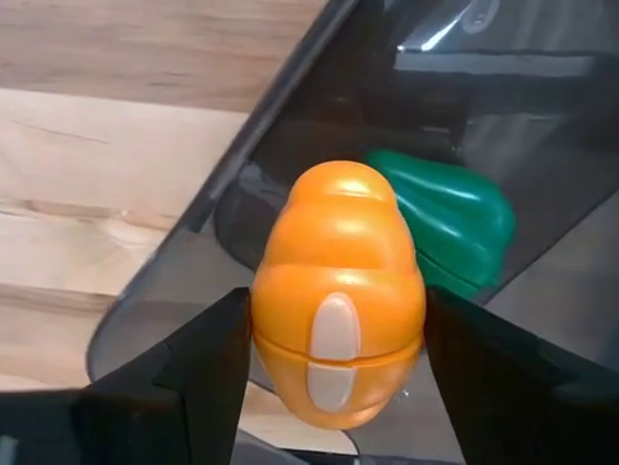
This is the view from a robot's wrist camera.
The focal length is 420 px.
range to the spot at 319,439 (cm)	23.3
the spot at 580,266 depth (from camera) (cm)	17.9
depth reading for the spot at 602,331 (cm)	19.6
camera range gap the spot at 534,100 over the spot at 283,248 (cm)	5.5
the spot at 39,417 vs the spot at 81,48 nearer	spot at 39,417
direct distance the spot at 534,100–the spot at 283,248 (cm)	11.3
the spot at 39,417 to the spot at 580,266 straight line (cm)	20.1
